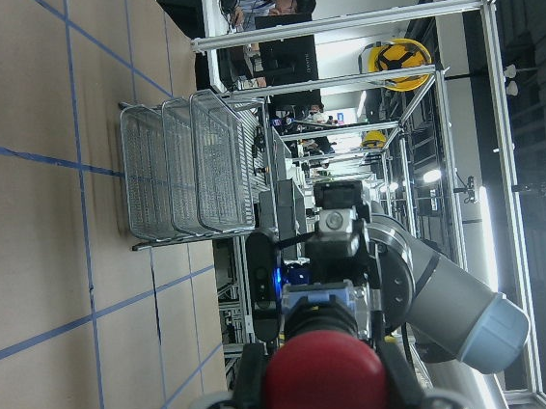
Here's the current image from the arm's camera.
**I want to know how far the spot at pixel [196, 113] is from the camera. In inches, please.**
32.6 in.

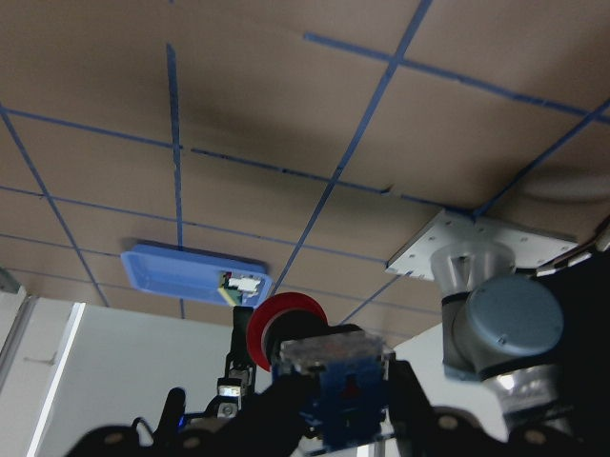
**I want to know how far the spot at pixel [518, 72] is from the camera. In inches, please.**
18.7 in.

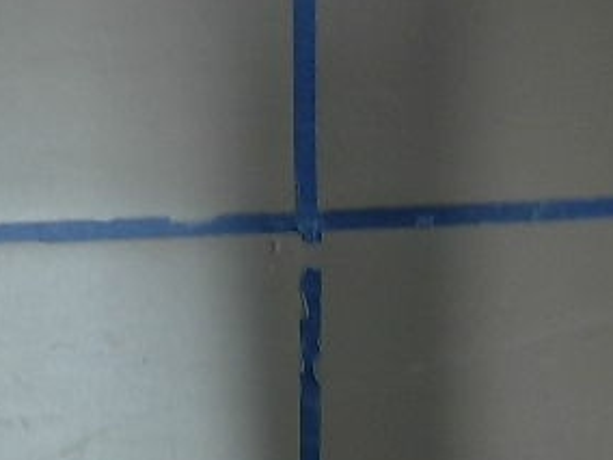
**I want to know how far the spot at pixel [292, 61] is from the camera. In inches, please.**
17.7 in.

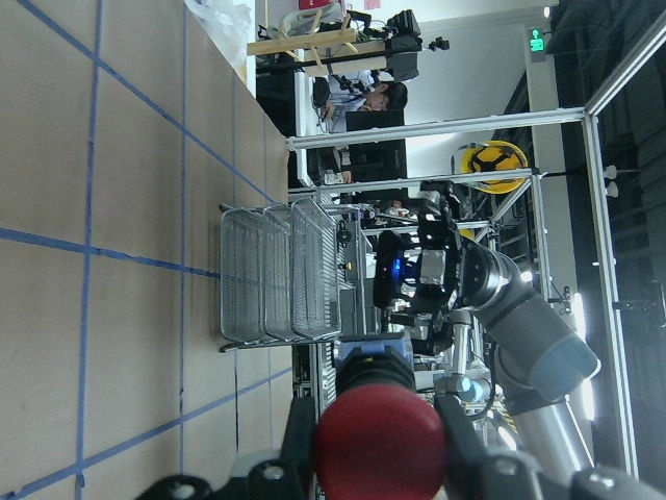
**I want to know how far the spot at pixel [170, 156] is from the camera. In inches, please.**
30.5 in.

